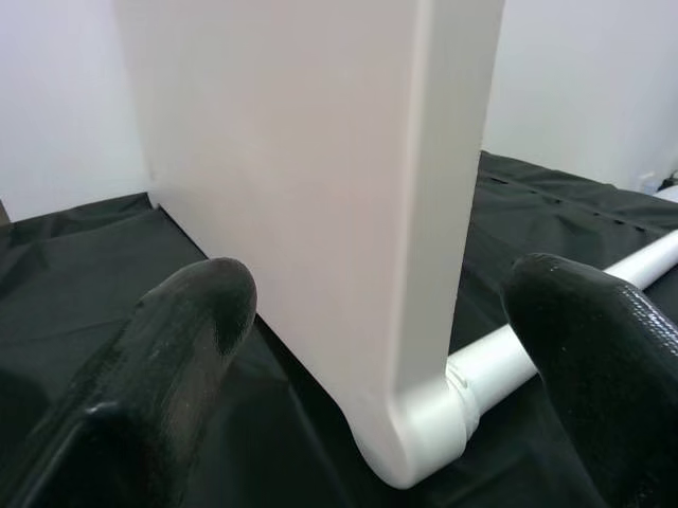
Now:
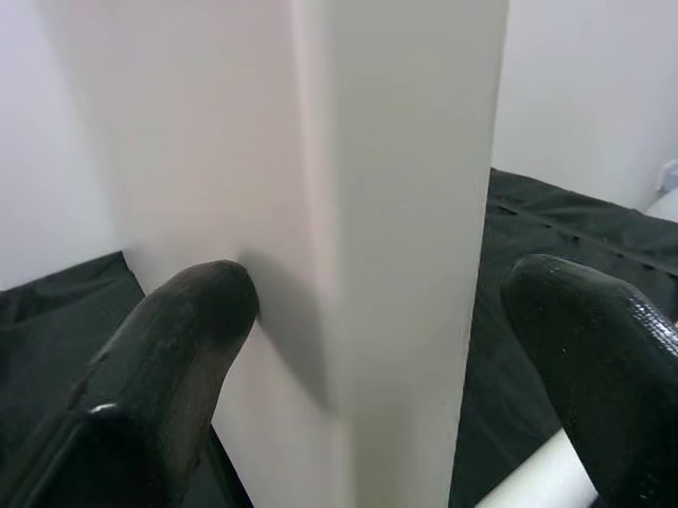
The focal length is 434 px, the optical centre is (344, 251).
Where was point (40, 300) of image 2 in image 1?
[72, 223]
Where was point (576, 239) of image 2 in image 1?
[559, 202]
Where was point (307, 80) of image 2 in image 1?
out of view
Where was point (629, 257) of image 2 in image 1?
[604, 214]
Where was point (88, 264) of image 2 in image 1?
[114, 200]
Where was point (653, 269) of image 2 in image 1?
[624, 224]
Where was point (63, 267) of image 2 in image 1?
[90, 200]
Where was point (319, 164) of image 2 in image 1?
out of view
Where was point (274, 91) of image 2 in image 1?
out of view
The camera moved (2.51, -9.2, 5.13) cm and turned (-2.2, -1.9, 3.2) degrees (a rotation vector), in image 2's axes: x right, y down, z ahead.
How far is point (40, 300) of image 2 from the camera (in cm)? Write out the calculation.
Match in image 1: (72, 223)
Lens distortion: small
Corrected for the turn = (72, 223) rotated by (2.2, 1.9, -3.2) degrees = (89, 222)
Disparity in y = 222 - 300 = -78 px
Pixels from centre = 222 - 251 = -29 px
Depth = (focal length × move down - pixels from centre × move ahead) / disparity = (434 × (-9.2) - (-29) × 5.13) / (-78) = (-3992.8 - (-148.77)) / (-78) = -3844.03 / (-78) = 49.3 cm
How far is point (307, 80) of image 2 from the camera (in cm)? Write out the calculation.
Match in image 1: out of view, so can't triangulate
Estimated depth ≈ 6.0 cm
